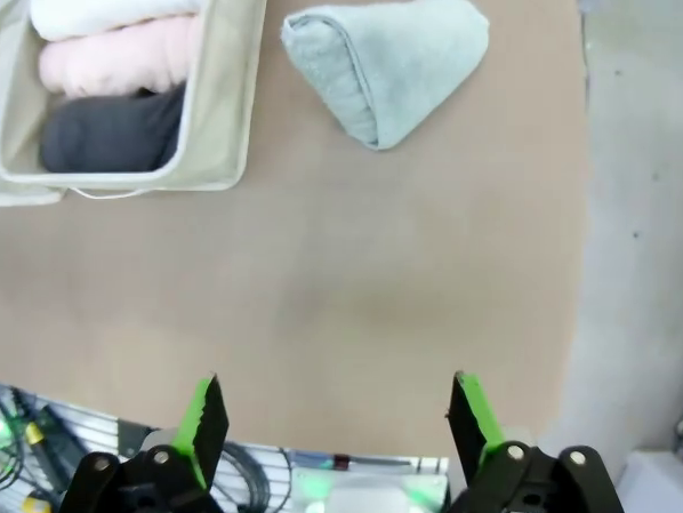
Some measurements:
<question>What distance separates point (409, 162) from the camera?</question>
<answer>393 mm.</answer>
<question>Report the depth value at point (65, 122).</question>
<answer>321 mm.</answer>
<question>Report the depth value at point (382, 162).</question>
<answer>394 mm.</answer>
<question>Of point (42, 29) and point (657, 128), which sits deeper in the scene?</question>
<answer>Point (657, 128).</answer>
